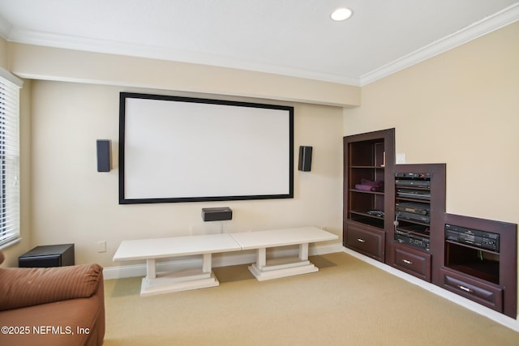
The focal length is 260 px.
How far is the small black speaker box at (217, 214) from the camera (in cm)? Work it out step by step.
Endpoints: (201, 214), (232, 213)
Physical size ≈ 38.5 cm
Size in pixels = √((232 − 201)² + (214 − 213)²) = 31 px
Distance = focal length × physical size / size in pixels = 260 × 38.5 / 31 = 322.9 cm
